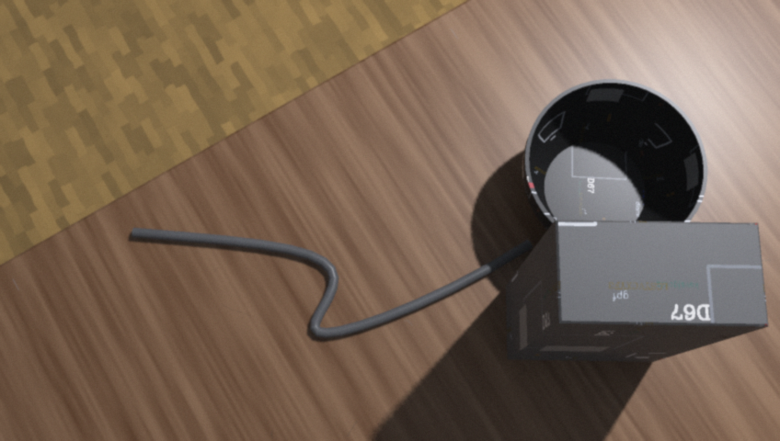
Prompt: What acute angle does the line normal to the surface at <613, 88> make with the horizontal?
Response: 2 degrees

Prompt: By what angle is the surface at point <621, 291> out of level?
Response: 0 degrees

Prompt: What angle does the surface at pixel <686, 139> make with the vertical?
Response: 4 degrees

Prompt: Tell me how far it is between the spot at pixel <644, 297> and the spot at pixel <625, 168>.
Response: 161 millimeters

